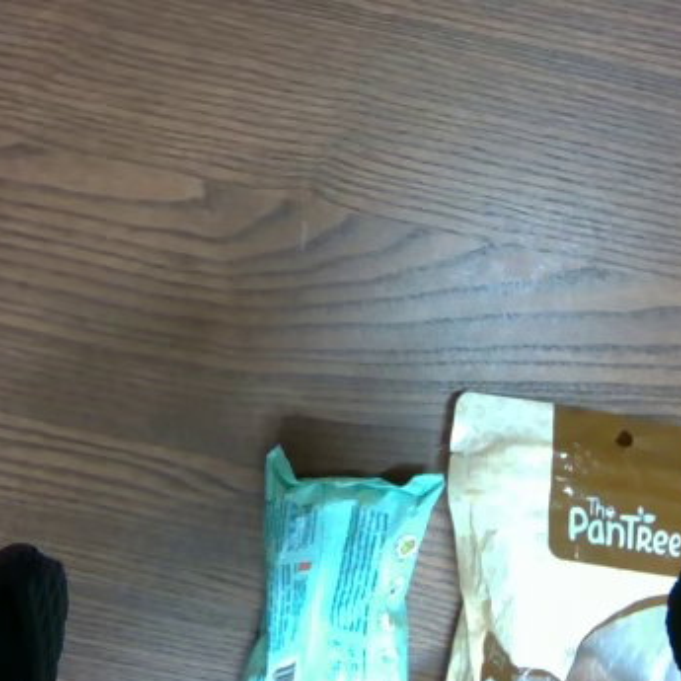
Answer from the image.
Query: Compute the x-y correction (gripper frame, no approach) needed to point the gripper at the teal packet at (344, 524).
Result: left 0.7 cm / down 10.7 cm
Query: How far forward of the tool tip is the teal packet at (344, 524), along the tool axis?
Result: approximately 13.8 cm
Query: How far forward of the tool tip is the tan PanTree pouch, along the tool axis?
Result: approximately 14.9 cm
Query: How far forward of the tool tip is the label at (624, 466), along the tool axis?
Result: approximately 16.0 cm
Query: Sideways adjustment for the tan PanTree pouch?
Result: right 9.9 cm
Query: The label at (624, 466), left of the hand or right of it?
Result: right
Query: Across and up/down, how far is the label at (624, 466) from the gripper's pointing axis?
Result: right 11.6 cm / down 9.4 cm
